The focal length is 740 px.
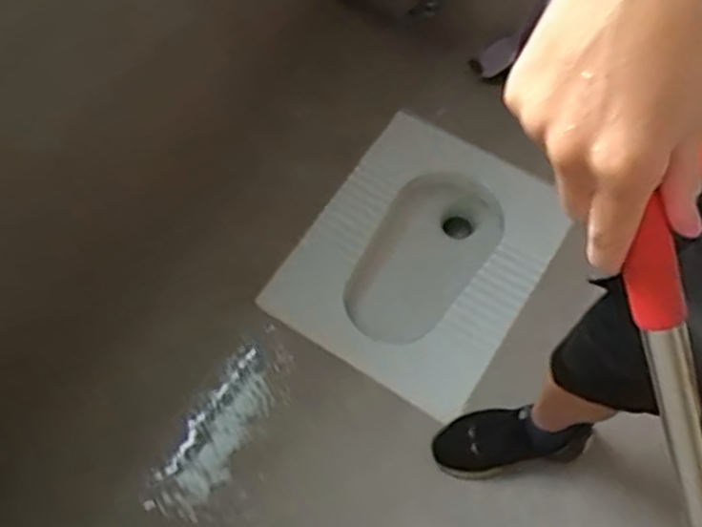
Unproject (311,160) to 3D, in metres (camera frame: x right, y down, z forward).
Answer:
(-0.103, -0.267, 1.919)

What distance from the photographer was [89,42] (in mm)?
1487

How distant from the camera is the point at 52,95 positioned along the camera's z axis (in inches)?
59.70

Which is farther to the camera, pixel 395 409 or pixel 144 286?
pixel 144 286

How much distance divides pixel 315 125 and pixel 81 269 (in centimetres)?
66.7

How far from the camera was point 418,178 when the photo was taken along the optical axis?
159.3 cm

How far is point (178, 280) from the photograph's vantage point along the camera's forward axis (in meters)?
1.826

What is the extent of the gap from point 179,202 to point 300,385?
589 millimetres

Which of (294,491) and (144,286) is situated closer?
(294,491)

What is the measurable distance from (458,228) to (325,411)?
0.568 meters

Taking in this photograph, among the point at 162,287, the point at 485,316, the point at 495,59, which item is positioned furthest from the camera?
the point at 162,287

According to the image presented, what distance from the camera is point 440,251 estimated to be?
66.80 inches

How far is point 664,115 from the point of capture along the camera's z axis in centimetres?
29.4

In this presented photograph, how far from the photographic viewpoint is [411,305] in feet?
5.529

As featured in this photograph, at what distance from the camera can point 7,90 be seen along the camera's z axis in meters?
1.499

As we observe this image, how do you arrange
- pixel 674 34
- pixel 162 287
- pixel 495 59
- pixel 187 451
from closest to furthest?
pixel 674 34 < pixel 187 451 < pixel 495 59 < pixel 162 287

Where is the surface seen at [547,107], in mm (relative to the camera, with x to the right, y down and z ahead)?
(84, -67, 316)

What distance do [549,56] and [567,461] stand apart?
1.100 meters

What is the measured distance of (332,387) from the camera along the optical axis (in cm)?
138.9

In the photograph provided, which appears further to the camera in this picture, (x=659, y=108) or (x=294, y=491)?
(x=294, y=491)

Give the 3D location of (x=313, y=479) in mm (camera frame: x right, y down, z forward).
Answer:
(-69, 398, 1355)

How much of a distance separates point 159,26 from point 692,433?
1451mm

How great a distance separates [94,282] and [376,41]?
35.70 inches
